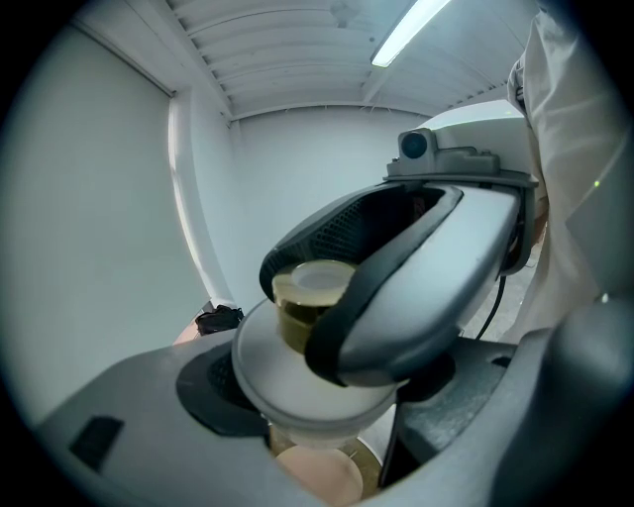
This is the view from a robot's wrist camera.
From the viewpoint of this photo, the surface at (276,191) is 2.07 metres away.
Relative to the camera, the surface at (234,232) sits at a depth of 1.61 metres.
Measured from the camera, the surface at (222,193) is 1.42 metres away.
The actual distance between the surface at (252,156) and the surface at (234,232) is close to 1.19 metres.
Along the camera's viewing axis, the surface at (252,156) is 1.87 metres out.
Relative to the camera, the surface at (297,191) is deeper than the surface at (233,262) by 0.66 metres.
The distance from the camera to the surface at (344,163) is 2.11 metres.
